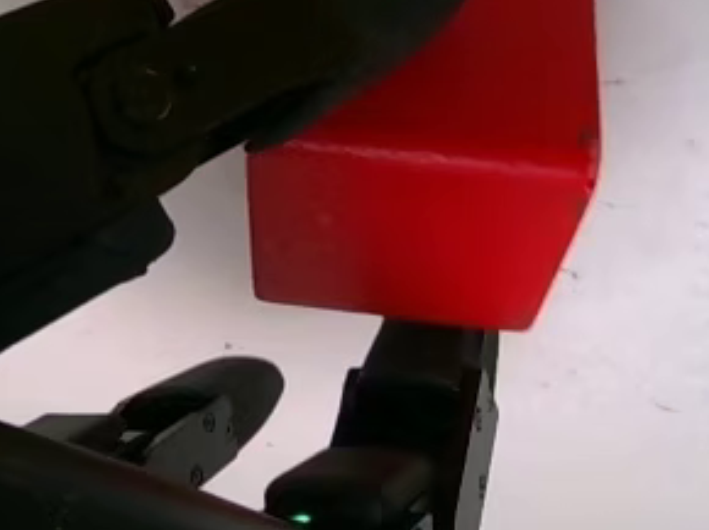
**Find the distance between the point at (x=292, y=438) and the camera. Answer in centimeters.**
About 34.9 cm

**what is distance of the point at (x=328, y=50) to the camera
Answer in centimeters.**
About 10.4 cm

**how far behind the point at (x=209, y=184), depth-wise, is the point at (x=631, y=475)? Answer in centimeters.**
About 12.1 cm

